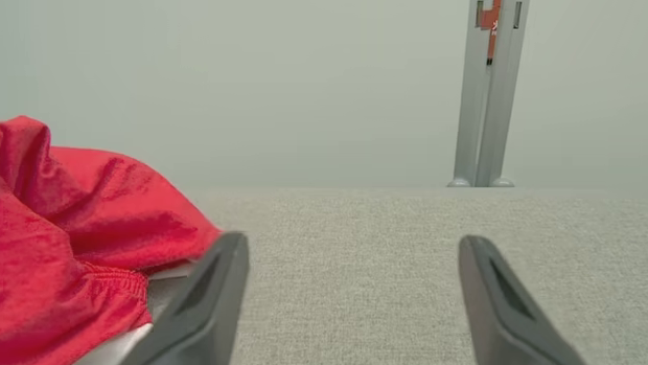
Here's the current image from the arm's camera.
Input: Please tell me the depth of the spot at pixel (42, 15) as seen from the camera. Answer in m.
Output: Around 0.725 m.
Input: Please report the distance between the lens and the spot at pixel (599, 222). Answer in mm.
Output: Maybe 399 mm.
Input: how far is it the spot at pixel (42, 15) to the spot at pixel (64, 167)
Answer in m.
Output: The distance is about 0.547 m.
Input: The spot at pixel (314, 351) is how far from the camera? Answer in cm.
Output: Estimated at 27.7 cm.
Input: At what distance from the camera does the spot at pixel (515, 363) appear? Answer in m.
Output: Approximately 0.076 m.
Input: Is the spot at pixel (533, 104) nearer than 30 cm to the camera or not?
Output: No
